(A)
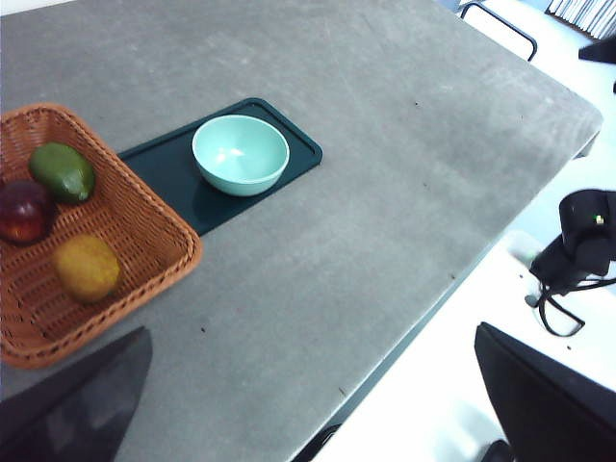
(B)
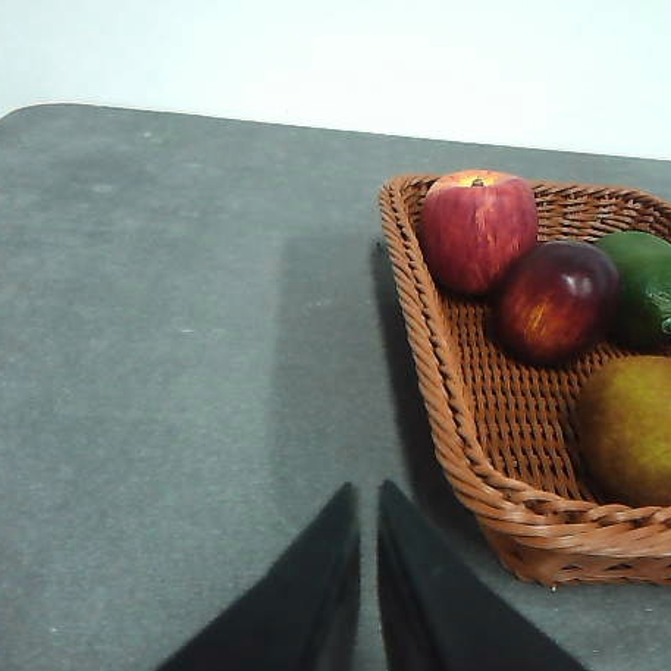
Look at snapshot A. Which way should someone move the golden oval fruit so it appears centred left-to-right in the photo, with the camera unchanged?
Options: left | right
right
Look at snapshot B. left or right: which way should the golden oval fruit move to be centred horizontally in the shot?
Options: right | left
left
